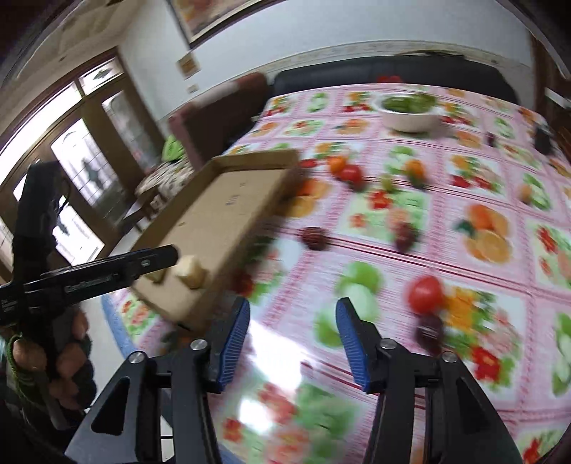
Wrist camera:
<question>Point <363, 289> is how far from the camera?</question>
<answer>Roughly 7.4 in.</answer>
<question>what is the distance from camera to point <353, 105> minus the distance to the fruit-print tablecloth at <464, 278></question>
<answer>11.6 in.</answer>
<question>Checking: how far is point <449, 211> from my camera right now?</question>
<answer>The camera is 8.1 in from point <449, 211>.</answer>
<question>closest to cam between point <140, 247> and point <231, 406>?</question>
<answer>Point <231, 406> is closer to the camera.</answer>
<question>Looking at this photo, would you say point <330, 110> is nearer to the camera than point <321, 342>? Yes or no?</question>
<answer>no</answer>
